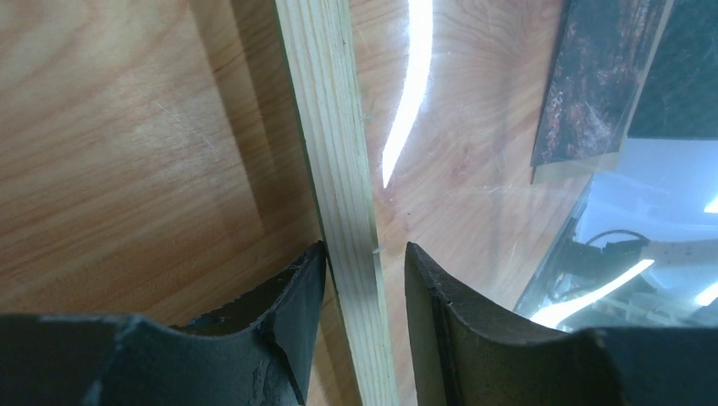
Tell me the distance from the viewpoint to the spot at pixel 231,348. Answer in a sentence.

Seen from the camera, the spot at pixel 231,348 lies at a depth of 4.6 cm.

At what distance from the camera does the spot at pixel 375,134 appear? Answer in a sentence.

The camera depth at the spot at pixel 375,134 is 16.5 cm.

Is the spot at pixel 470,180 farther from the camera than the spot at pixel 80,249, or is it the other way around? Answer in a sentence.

Comparing the spot at pixel 470,180 with the spot at pixel 80,249, the object at greater depth is the spot at pixel 470,180.

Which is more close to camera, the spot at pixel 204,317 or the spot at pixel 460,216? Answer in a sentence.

When the spot at pixel 204,317 and the spot at pixel 460,216 are compared by distance to the camera, the closer is the spot at pixel 204,317.

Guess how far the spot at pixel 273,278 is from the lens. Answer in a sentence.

The image puts the spot at pixel 273,278 at a depth of 10.2 cm.

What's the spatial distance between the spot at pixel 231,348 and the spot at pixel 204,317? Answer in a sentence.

A straight line from the spot at pixel 231,348 to the spot at pixel 204,317 would be 3.5 cm long.

